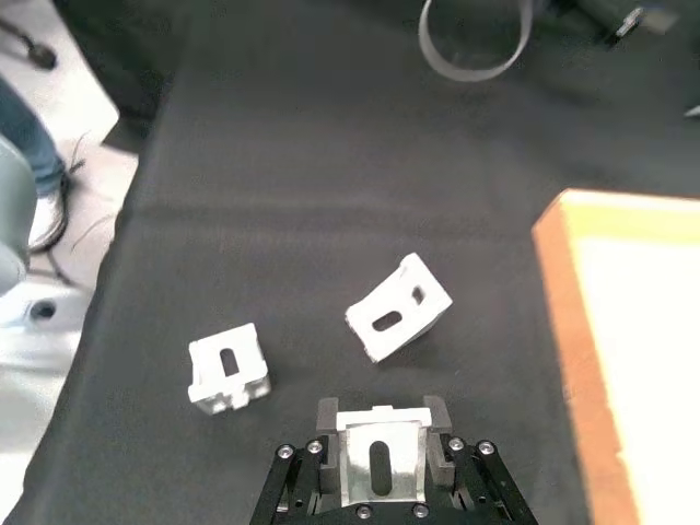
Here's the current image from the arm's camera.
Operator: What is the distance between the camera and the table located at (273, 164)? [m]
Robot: 0.303 m.
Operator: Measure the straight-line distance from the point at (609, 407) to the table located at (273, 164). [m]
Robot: 0.248 m.
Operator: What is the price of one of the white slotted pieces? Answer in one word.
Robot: Unknown
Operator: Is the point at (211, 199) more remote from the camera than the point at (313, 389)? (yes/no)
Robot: Yes.
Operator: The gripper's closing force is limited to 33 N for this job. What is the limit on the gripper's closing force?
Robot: 33 N
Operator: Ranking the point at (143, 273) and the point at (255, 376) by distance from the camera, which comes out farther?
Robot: The point at (143, 273).
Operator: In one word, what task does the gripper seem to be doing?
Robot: Sorting
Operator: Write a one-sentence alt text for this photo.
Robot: A black gripper holds a slotted bracket above a dark cloth surface, with two similar white pieces lying nearby and an orange-edged object on the right.
